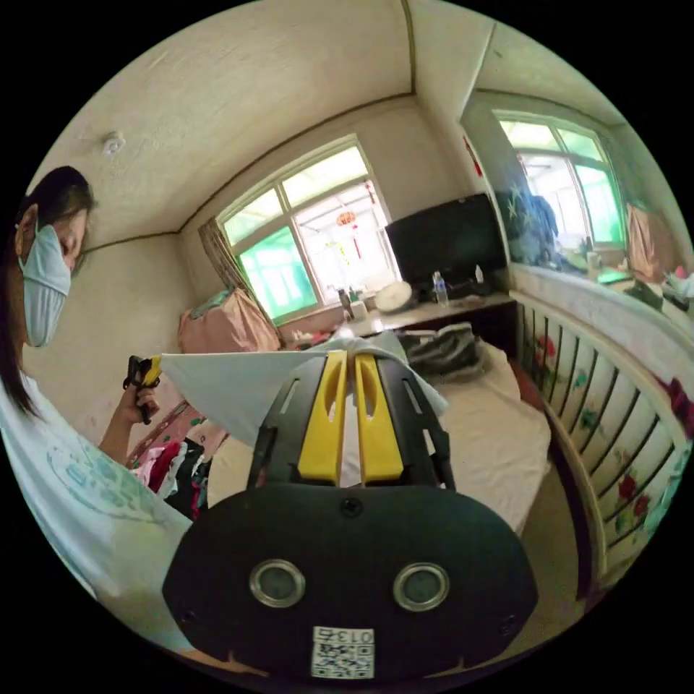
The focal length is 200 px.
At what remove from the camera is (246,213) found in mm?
2005

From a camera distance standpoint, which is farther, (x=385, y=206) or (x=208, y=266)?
(x=208, y=266)

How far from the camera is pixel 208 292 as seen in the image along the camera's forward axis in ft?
7.737

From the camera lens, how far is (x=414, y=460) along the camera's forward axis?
0.061 meters

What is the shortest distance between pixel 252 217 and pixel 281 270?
822 millimetres

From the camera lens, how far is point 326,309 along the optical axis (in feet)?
7.024

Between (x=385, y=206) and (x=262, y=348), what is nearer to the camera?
(x=385, y=206)

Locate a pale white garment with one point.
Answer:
[231,390]

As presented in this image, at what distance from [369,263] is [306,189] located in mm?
1102

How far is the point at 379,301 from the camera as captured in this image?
1769 millimetres

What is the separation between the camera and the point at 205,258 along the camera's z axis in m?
2.162

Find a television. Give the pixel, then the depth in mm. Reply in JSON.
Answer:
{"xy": [445, 243], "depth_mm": 1362}

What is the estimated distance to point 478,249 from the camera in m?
1.244

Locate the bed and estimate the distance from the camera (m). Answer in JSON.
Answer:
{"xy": [491, 441], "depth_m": 0.444}

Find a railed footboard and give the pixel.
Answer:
(607,405)

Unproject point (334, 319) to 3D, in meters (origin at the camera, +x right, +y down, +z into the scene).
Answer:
(-0.145, -0.350, 2.146)

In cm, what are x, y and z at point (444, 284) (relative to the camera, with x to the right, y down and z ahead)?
(68.5, -47.8, 129.8)

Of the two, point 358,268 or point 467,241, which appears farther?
point 358,268

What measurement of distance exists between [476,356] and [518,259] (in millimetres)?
984

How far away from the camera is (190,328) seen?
2040 mm

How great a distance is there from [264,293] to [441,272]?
2.055 meters
